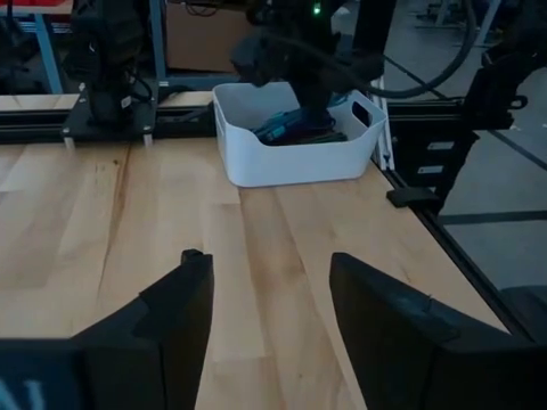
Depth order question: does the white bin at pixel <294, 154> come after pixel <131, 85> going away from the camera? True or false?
False.
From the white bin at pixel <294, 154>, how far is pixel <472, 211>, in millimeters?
Around 1757mm.
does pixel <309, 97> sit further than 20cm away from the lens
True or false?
True.
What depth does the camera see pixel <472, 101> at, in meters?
Around 0.634m.
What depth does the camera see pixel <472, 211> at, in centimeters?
Around 190.0cm.
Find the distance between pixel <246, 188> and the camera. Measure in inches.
Around 17.6in.
